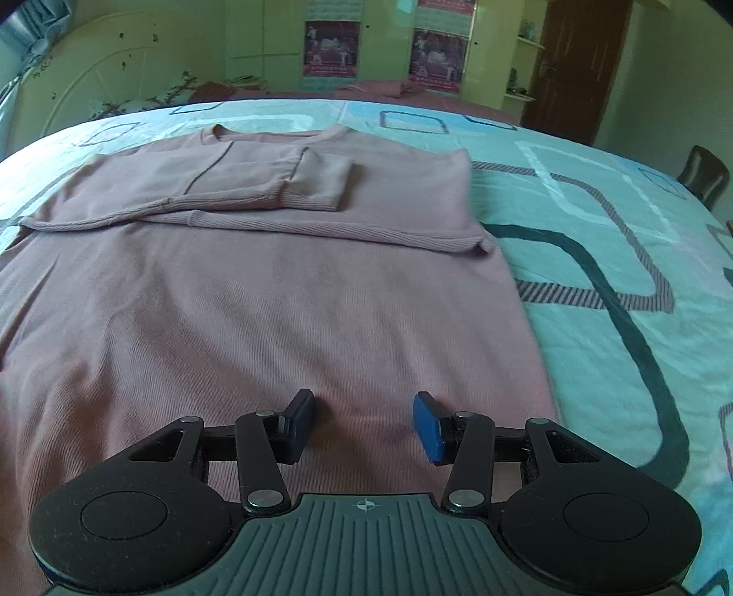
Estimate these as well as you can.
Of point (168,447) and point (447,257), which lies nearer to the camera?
Point (168,447)
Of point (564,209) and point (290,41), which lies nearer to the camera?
Point (564,209)
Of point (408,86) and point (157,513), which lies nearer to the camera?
Point (157,513)
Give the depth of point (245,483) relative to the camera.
0.061 m
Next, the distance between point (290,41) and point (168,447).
2.671 m
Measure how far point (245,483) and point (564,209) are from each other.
0.404 m
